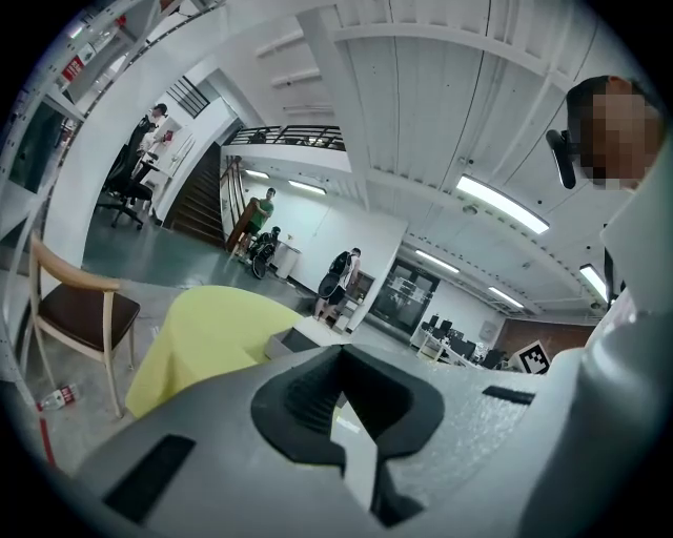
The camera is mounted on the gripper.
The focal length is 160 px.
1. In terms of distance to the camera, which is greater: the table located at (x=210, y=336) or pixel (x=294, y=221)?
Pixel (x=294, y=221)
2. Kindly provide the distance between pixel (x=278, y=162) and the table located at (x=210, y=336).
4.34 m
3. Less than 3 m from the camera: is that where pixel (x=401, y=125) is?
Yes
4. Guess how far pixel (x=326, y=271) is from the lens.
3.68 m
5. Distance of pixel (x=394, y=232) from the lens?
3.52 m
